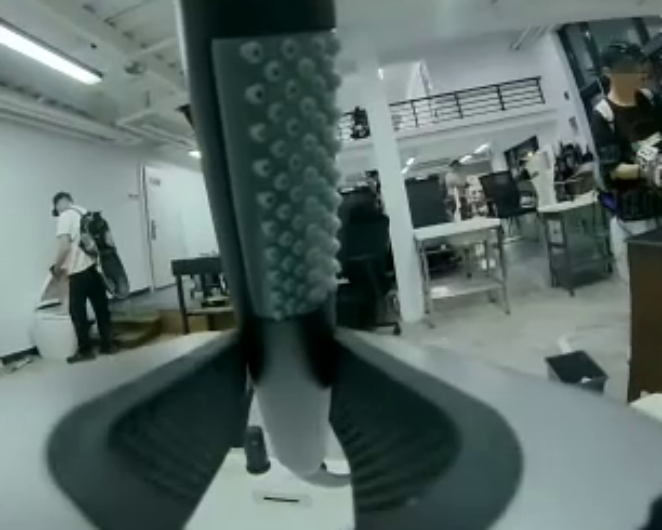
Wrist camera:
Input: how far away is pixel (x=422, y=221) from the camera in this shot
[1] 582 centimetres [2] 996 centimetres [3] 340 centimetres [4] 1705 centimetres
Output: [3] 340 centimetres
Input: Camera distance of pixel (x=477, y=31)?
[1] 273 centimetres [2] 111 centimetres [3] 429 centimetres [4] 174 centimetres
Output: [1] 273 centimetres
Input: What is the distance between pixel (x=559, y=325) and pixel (x=154, y=3), measured point to point?
[1] 1453 centimetres [2] 2762 centimetres [3] 764 centimetres [4] 402 centimetres
Output: [4] 402 centimetres
Input: Tell me the distance from the viewpoint to pixel (x=154, y=3).
[1] 89 centimetres [2] 180 centimetres
Output: [2] 180 centimetres
Input: Does pixel (x=85, y=169) lie farther from the camera than pixel (x=559, y=325)?
[1] Yes [2] No
Output: [1] Yes
